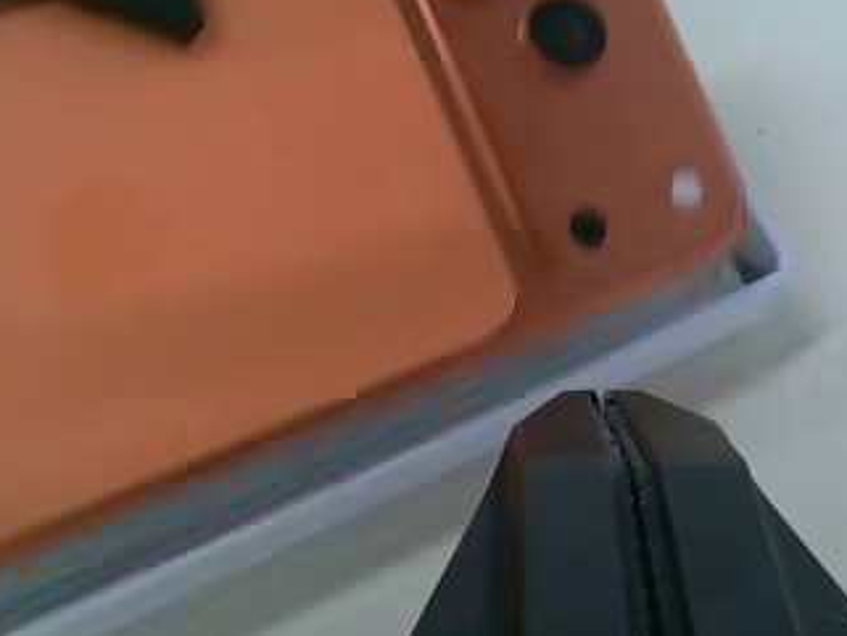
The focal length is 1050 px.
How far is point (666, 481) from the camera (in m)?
0.074
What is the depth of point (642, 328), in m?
0.195
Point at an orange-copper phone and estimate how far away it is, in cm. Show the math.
Location: (428, 85)
Edges: (83, 15), (261, 441)
Apparent span = √((261 − 83)² + (441 − 15)²) = 462 px
Real span ≈ 6.6 cm
Distance = focal length × real span / apparent span = 1050 × 6.6 / 462 = 15.0 cm
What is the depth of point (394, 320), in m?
0.152
